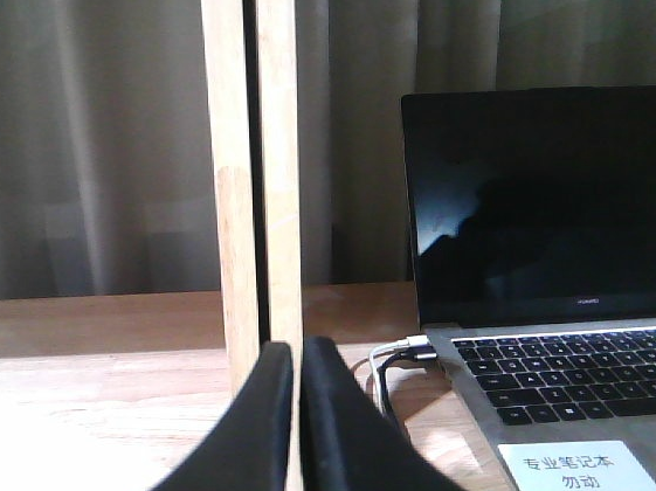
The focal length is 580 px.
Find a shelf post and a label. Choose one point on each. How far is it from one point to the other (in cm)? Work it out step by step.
Shelf post: at (233, 154), depth ≈ 27.4 cm
Label: at (581, 472), depth ≈ 33.7 cm
Difference in the image plane ≈ 26.2 cm
Depth difference = 33.7 - 27.4 = 6.3 cm
Straight-line distance = sqrt(difference in the image plane^2 + depth difference^2) = sqrt(26.2^2 + 6.3^2) = 26.9 cm
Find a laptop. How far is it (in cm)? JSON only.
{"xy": [545, 213], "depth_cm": 51.7}
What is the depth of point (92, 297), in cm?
62.9
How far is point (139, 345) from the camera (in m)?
0.513
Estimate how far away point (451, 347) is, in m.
0.468
